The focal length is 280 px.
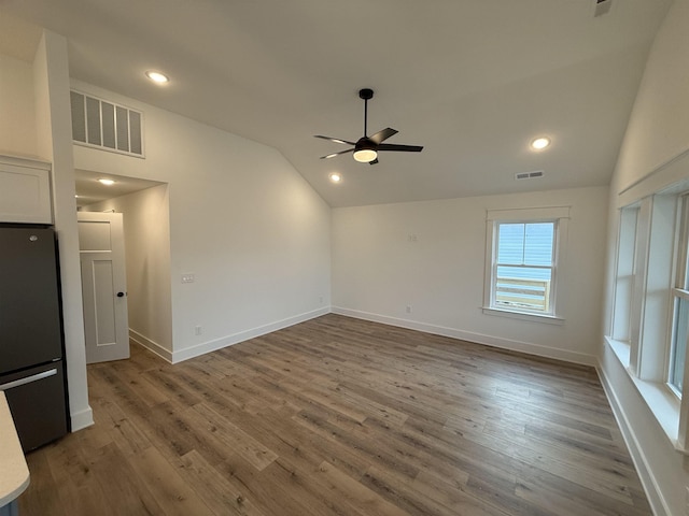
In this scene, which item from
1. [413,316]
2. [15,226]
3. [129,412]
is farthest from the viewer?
[413,316]

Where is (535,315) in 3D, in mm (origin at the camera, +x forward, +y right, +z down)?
(4094, 2801, 844)

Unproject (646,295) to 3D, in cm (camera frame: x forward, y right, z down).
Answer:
(213, 231, 28)

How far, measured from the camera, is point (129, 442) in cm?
229

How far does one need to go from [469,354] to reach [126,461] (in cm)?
402

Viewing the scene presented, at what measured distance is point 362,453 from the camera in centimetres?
219

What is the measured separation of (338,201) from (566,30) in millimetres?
4281

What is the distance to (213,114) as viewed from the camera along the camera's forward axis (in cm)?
357

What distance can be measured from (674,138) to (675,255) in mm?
834

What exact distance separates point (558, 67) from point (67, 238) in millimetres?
4474

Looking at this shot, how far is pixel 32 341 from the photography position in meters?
2.13

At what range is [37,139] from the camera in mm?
2572

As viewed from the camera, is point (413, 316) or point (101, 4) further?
point (413, 316)

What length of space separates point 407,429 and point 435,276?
9.82 feet

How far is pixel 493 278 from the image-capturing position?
14.7ft

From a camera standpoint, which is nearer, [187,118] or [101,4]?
[101,4]

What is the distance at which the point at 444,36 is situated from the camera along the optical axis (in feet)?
7.10

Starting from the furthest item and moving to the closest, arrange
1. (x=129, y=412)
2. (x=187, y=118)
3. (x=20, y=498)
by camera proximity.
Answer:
1. (x=187, y=118)
2. (x=129, y=412)
3. (x=20, y=498)

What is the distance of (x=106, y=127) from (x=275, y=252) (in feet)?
8.91

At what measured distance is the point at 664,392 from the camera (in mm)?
1990

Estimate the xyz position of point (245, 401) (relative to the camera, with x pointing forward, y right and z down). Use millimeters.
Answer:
(2875, -1014, 1479)

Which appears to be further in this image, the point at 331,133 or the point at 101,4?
the point at 331,133

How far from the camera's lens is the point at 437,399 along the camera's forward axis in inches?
115
